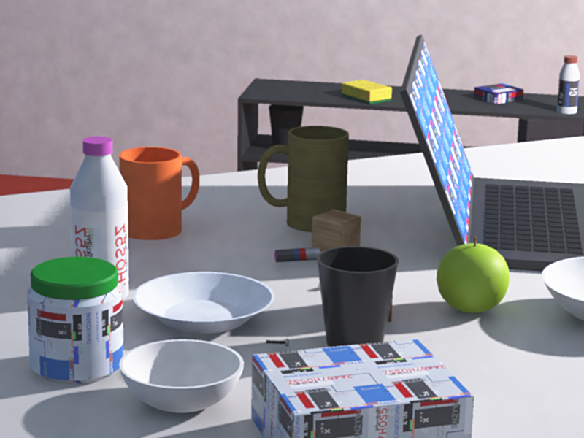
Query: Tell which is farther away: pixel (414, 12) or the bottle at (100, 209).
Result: pixel (414, 12)
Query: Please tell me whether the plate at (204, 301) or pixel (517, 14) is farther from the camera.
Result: pixel (517, 14)
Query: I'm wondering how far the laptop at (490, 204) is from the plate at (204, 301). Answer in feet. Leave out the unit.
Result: 1.6
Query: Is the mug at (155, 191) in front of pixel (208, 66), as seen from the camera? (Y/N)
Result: Y
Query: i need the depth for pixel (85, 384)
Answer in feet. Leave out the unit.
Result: 4.5
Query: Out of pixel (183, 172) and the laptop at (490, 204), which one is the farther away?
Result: pixel (183, 172)
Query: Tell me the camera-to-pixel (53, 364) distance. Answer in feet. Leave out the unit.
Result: 4.4
